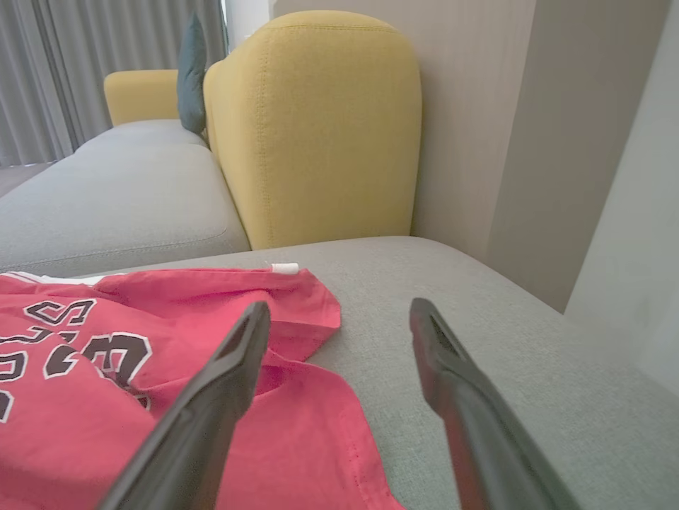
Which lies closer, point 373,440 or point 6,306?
point 373,440

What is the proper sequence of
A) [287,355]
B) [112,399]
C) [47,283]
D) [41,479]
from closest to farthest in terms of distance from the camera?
[41,479] < [112,399] < [287,355] < [47,283]

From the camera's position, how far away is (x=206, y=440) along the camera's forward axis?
0.218ft

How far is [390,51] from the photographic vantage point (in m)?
0.563

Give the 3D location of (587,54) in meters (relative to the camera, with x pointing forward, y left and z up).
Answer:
(0.480, -0.332, 0.268)

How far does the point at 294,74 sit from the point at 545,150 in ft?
1.251

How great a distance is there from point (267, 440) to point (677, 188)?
0.660 metres

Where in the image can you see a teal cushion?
(191, 71)

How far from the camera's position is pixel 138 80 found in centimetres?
242.7

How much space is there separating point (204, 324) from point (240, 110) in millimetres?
414

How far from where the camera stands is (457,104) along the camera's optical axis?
579 mm

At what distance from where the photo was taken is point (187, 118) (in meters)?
1.782

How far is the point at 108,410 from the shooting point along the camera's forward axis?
18.5cm

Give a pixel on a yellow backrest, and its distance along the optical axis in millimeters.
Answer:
(313,127), 553 millimeters

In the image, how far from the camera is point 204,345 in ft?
0.837

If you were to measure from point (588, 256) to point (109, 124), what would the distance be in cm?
374.0

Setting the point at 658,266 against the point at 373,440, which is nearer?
the point at 373,440

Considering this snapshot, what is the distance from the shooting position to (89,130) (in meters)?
3.108

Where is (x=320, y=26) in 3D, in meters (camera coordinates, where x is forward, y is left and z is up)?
(0.529, 0.029, 0.331)
